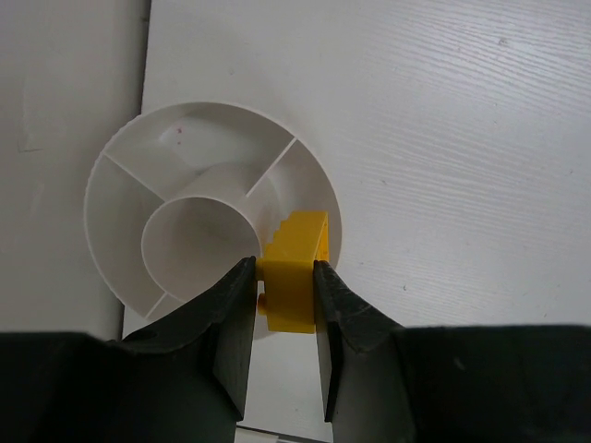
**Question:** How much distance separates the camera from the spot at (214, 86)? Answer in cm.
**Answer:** Roughly 26.6 centimetres

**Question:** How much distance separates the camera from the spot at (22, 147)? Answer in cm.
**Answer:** Roughly 28.2 centimetres

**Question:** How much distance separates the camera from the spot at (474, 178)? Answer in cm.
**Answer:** Roughly 28.5 centimetres

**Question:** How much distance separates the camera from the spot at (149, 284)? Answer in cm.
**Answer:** Roughly 23.0 centimetres

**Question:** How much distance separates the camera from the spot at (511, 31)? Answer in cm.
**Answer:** Roughly 25.0 centimetres

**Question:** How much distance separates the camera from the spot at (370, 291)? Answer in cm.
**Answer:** Roughly 32.0 centimetres

